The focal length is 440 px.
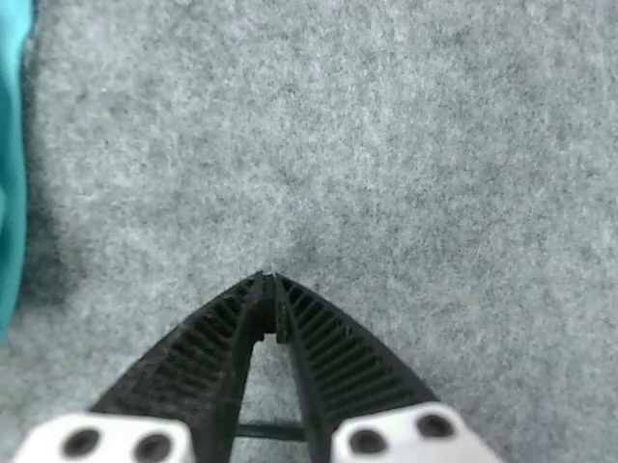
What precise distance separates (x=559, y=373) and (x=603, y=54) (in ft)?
0.377

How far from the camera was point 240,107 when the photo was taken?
149 millimetres

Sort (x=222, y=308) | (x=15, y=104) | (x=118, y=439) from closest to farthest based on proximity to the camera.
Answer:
(x=118, y=439), (x=222, y=308), (x=15, y=104)

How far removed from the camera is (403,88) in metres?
0.153

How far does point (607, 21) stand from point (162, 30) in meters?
0.158

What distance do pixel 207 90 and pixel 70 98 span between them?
4.4 centimetres

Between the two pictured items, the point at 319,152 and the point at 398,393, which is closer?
the point at 398,393

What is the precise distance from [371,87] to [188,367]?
10.9cm

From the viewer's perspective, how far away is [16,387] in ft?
0.437

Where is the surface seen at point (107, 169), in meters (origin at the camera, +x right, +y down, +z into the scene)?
(-0.064, -0.018, 0.144)

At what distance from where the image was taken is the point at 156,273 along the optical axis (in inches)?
5.66

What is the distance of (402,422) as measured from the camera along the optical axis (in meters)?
0.078

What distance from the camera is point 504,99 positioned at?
15.4 cm

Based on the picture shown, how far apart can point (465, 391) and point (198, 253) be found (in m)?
0.102

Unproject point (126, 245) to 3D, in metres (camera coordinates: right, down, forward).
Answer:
(-0.057, 0.007, 0.143)

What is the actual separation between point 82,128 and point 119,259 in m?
0.045

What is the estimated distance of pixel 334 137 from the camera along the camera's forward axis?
15.1 centimetres

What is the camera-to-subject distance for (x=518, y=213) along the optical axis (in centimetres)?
15.5

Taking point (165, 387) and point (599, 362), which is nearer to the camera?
point (165, 387)

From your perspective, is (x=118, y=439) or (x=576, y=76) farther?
(x=576, y=76)

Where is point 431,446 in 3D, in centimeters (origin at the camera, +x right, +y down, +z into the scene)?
(2.1, 3.7, 7.3)

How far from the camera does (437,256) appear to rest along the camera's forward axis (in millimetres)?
152

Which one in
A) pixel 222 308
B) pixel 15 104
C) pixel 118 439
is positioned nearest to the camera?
pixel 118 439
